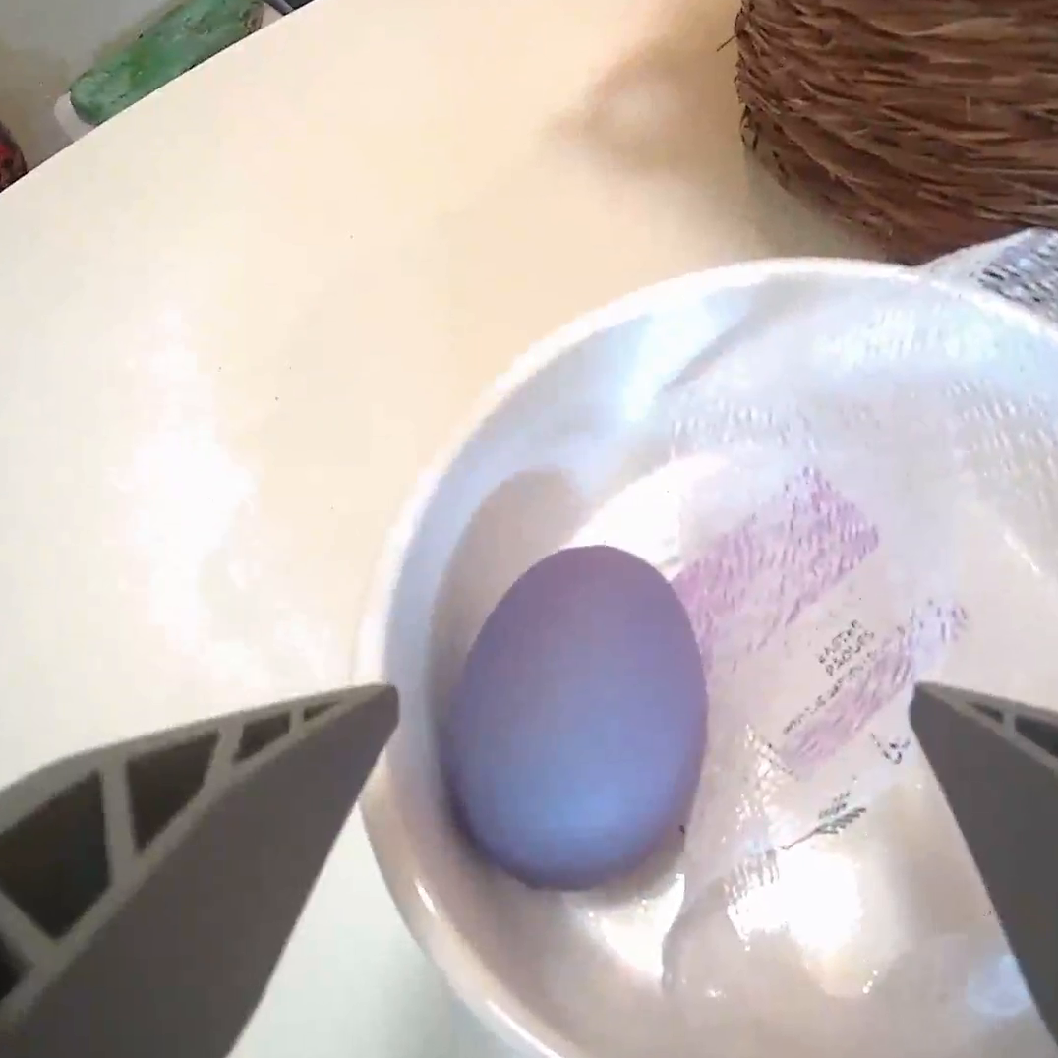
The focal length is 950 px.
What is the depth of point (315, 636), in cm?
20.4
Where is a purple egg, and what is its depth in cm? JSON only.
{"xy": [578, 696], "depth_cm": 14.2}
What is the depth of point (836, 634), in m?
0.171
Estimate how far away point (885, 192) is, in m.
0.223
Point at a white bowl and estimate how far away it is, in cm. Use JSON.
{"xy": [814, 1008], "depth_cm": 13.0}
